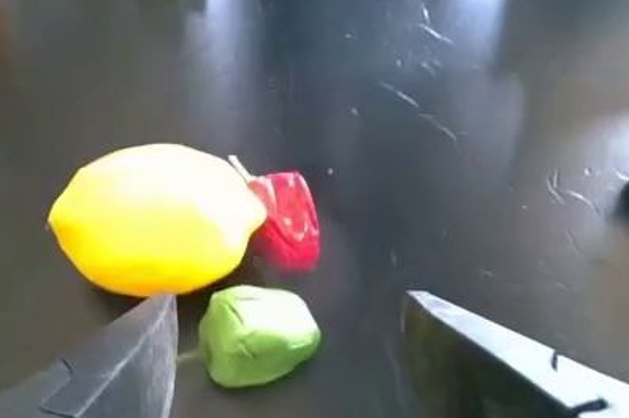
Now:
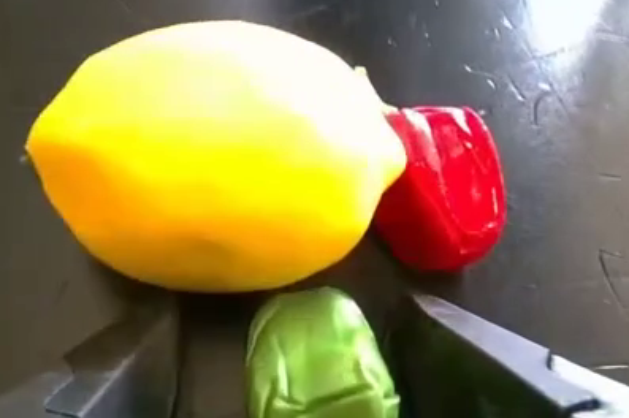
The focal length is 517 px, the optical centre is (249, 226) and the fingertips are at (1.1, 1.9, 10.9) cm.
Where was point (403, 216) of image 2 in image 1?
[265, 243]
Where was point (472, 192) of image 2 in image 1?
[299, 227]
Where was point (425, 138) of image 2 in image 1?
[271, 200]
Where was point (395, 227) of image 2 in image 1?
[263, 250]
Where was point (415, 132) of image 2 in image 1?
[266, 197]
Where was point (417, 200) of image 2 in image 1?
[270, 233]
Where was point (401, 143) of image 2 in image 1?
[259, 200]
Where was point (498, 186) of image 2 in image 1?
[315, 223]
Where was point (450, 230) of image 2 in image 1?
[288, 248]
